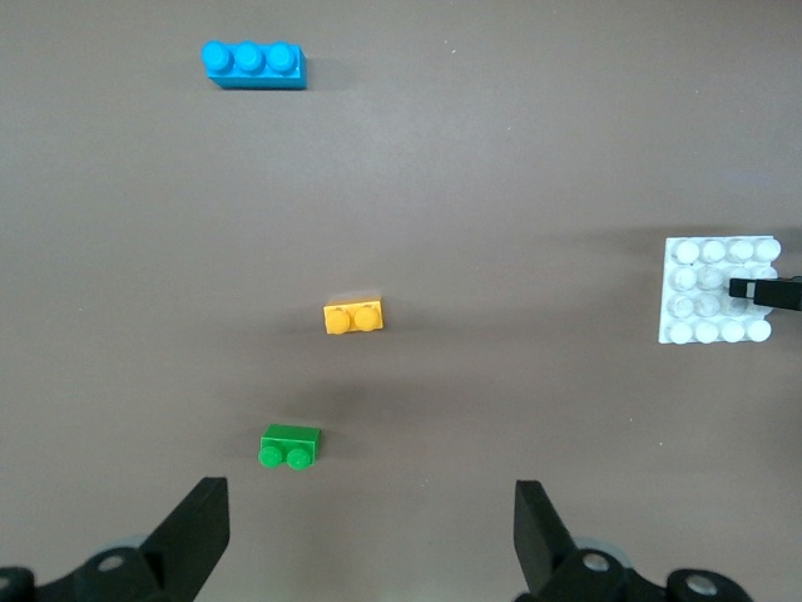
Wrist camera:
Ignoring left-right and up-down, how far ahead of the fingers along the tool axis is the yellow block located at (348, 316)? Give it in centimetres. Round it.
about 37 centimetres

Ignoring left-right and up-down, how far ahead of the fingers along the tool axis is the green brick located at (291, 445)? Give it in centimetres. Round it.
about 38 centimetres

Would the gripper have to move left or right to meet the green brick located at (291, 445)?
left

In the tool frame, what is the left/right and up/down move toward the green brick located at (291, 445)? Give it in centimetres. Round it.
left by 12 centimetres, down by 13 centimetres

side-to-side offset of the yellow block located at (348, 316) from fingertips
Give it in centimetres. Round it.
left by 5 centimetres

